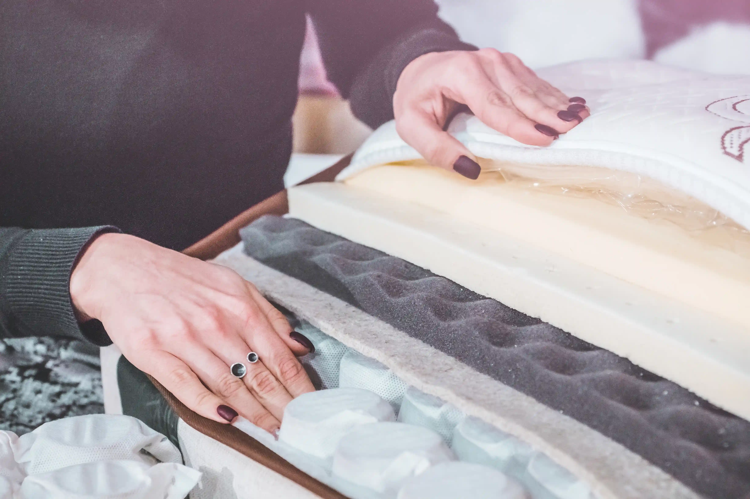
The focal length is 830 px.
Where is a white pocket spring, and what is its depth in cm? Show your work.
Pixel: (330, 418)
Endpoints: (279, 434), (385, 401)
Size in pixels = sqrt((385 - 279)^2 + (434 - 401)^2) = 111 px
Real size: about 6.3 cm
Distance from the camera = focal length * real size / size in pixels = 830 * 6.3 / 111 = 47.1 cm
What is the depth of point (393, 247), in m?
0.597
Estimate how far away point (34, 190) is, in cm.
61.0
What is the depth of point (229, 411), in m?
0.499
